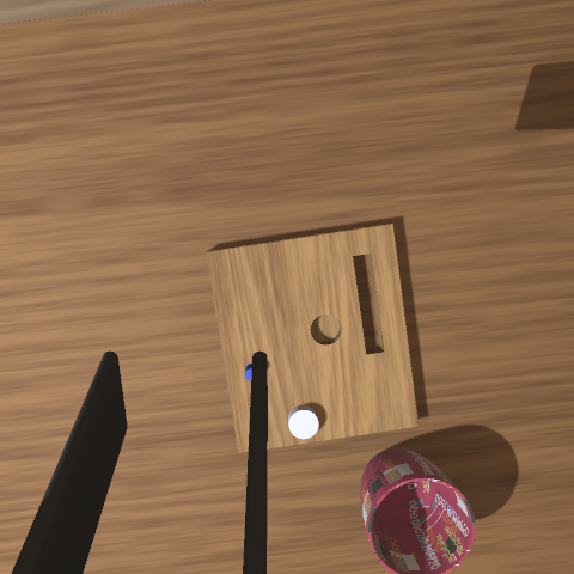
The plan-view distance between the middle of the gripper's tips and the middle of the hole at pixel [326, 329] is 0.06 m.
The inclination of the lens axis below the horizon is 84 deg.
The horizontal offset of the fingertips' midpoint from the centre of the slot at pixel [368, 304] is 0.08 m.
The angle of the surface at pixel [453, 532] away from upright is 3 deg.
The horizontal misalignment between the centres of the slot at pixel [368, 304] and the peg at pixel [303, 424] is 0.08 m.
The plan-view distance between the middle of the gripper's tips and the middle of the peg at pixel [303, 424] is 0.09 m.
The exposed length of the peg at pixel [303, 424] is 0.01 m.
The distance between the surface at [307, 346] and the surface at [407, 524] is 0.12 m.
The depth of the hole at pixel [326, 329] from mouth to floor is 0.01 m.
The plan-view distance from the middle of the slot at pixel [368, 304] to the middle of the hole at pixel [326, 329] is 0.03 m.
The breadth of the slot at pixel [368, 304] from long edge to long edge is 0.01 m.
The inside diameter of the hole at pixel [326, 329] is 0.02 m.
